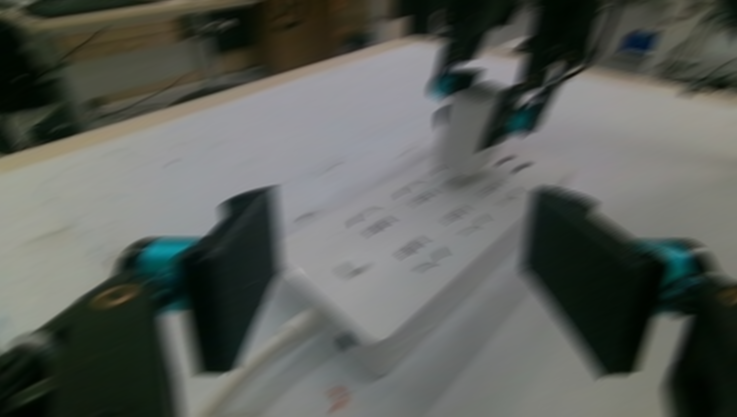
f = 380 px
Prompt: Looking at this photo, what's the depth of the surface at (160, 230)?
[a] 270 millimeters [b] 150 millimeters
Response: [a] 270 millimeters

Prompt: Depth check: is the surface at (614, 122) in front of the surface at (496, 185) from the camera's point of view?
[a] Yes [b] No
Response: [b] No

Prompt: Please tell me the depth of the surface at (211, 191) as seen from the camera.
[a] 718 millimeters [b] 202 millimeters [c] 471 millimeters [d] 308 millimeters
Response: [d] 308 millimeters

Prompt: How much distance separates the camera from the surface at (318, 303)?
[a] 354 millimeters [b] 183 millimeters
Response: [b] 183 millimeters

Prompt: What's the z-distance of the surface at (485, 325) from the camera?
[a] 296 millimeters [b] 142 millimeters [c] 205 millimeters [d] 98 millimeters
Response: [c] 205 millimeters

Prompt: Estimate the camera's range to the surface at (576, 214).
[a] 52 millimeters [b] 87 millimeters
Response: [b] 87 millimeters

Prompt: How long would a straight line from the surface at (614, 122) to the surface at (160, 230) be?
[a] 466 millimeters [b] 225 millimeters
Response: [a] 466 millimeters

